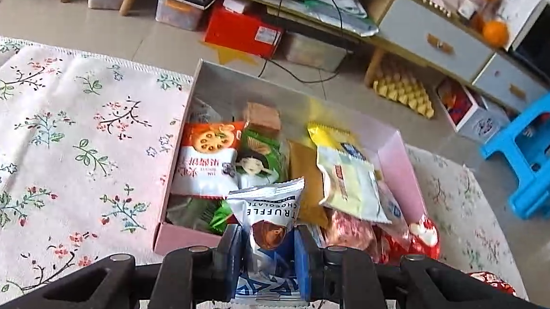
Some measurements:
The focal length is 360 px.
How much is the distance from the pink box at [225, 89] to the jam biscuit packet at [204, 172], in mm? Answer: 138 millimetres
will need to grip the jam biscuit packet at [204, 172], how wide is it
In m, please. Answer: 0.044 metres
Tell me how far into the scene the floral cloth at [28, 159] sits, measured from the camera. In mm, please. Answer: 249 millimetres
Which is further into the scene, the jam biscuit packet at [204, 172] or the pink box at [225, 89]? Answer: the pink box
